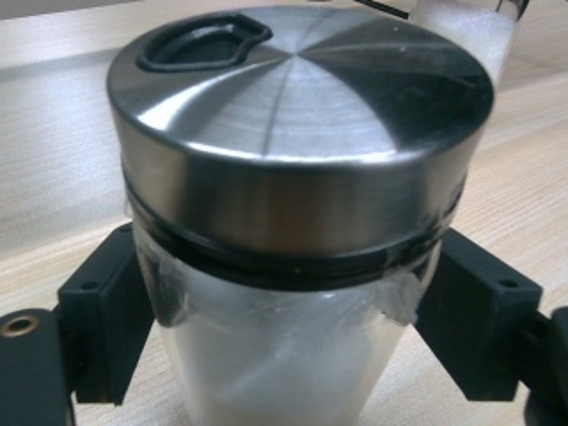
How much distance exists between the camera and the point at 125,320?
72 mm

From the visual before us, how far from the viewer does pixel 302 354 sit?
0.065 metres

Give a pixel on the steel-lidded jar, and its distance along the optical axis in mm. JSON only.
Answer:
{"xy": [290, 220], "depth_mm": 48}

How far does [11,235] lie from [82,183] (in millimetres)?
53

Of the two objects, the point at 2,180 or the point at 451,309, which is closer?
the point at 451,309

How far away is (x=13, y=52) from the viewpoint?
1.209ft

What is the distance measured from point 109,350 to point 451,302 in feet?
0.221

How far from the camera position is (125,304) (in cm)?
7.2

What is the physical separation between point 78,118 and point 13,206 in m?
0.106

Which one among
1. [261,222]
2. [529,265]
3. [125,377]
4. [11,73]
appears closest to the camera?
[261,222]

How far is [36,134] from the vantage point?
10.69 inches

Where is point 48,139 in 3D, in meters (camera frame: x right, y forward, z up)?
(-0.173, 0.268, 0.054)

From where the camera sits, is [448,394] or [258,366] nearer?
[258,366]

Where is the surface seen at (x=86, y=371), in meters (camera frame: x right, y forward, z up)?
(-0.037, 0.068, -0.029)

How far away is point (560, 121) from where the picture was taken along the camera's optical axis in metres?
0.332

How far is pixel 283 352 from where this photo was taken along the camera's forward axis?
6.4 cm

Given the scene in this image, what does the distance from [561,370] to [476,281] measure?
0.019 metres

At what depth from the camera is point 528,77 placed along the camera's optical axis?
393 mm
